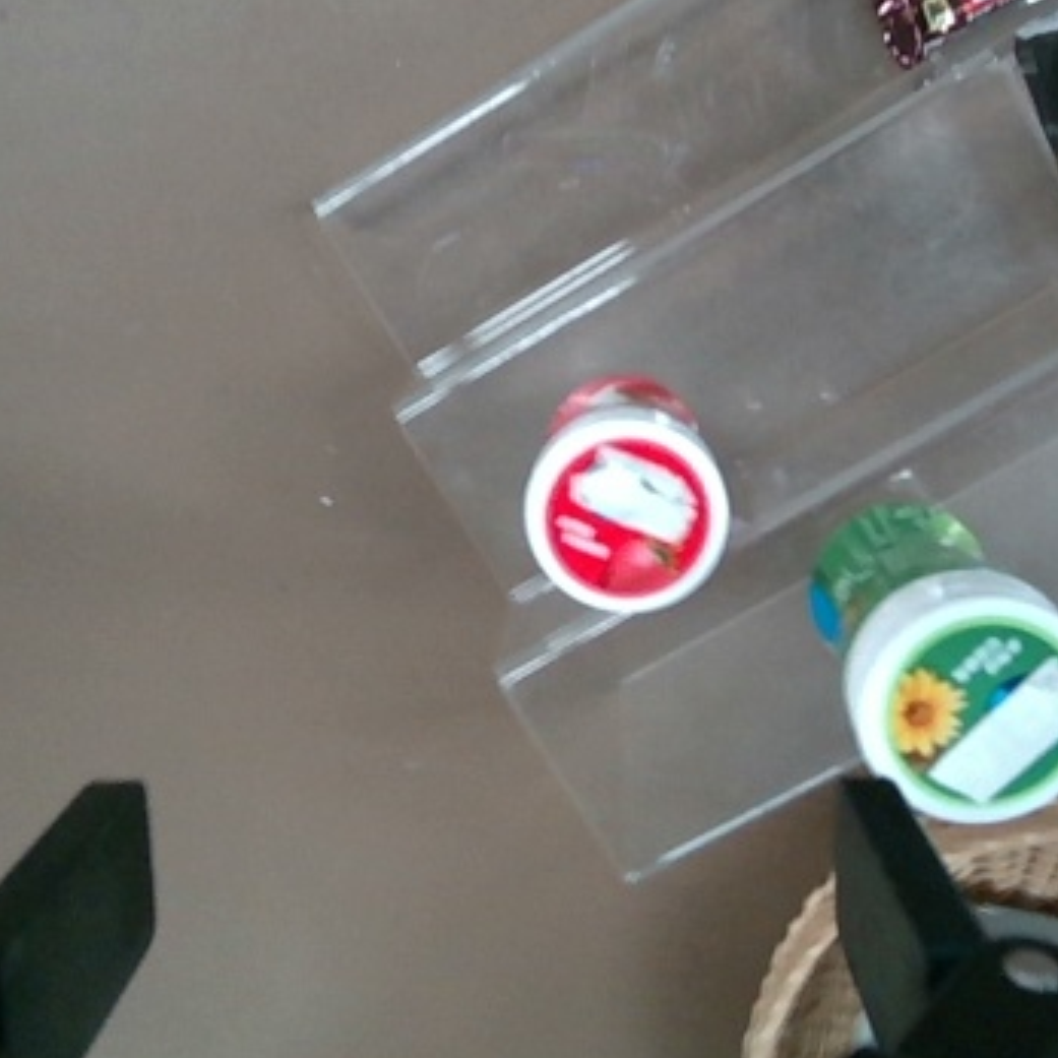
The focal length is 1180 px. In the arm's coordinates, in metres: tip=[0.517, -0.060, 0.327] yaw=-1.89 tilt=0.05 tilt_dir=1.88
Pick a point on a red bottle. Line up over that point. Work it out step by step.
Red bottle: at (626, 498)
Going straight down, the gripper lands at: (561, 490)
Gap right in the image ≈ 0.017 m
Gap up in the image ≈ -0.003 m
Image right, in the arm's axes = (cos(yaw), sin(yaw)) = (cos(-1.89), sin(-1.89)) = (-0.314, -0.949)
Image up, in the arm's axes = (-sin(yaw), cos(yaw)) = (0.949, -0.314)
Move = gap right × image right + gap up × image up = 0.017 × (-0.314, -0.949) + (-0.003) × (0.949, -0.314) = (-0.008, -0.015) m
New position = tip + move = (0.517, -0.060) + (-0.008, -0.015) = (0.509, -0.075) m
Distance to move = √((-0.008)² + (-0.015)²) = 0.017 m
Already lined up (within 0.02 m)? 0.017 < 0.02, so yes
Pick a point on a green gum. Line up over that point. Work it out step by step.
Green gum: at (961, 669)
Going straight down, the gripper lands at: (561, 490)
Gap right in the image ≈ 0.090 m
Gap up in the image ≈ -0.027 m
Image right, in the arm's axes = (cos(yaw), sin(yaw)) = (cos(-1.89), sin(-1.89)) = (-0.314, -0.949)
Image up, in the arm's axes = (-sin(yaw), cos(yaw)) = (0.949, -0.314)
Move = gap right × image right + gap up × image up = 0.090 × (-0.314, -0.949) + (-0.027) × (0.949, -0.314) = (-0.054, -0.077) m
New position = tip + move = (0.517, -0.060) + (-0.054, -0.077) = (0.463, -0.137) m
Distance to move = √((-0.054)² + (-0.077)²) = 0.094 m
Already lined up (within 0.02 m)? 0.094 ≥ 0.02, so no
